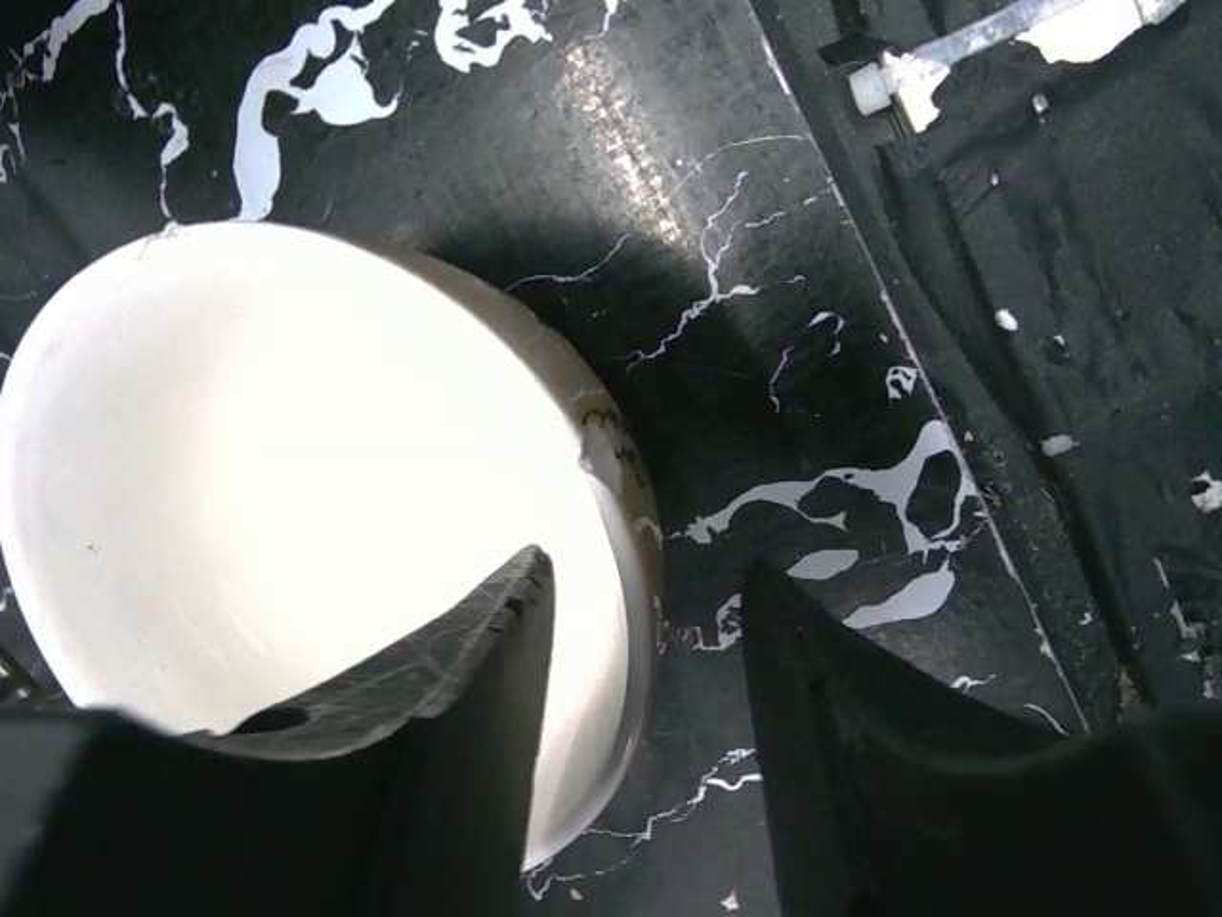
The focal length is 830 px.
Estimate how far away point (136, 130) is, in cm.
18.2
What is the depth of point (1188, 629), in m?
0.17
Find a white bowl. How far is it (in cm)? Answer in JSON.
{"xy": [304, 425], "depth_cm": 15.6}
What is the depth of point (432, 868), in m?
0.07
